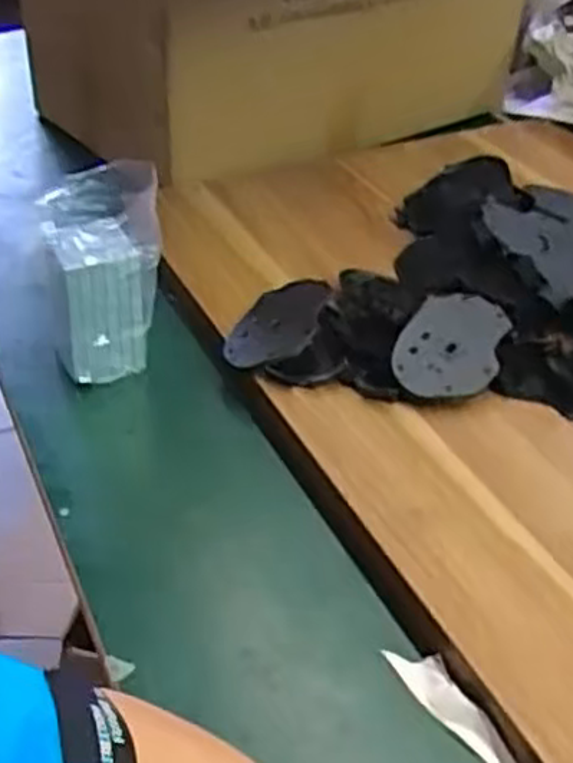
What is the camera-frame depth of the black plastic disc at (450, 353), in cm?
71.3
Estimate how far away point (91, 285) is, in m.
0.716
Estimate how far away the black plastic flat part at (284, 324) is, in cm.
76.5
